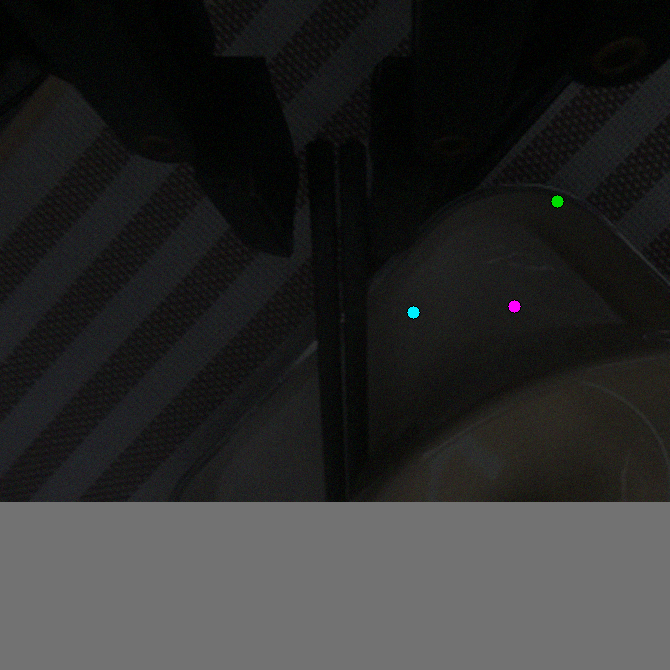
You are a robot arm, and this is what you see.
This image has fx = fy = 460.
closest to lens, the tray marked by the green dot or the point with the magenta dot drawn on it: the tray marked by the green dot
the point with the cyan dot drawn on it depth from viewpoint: 13.3 centimeters
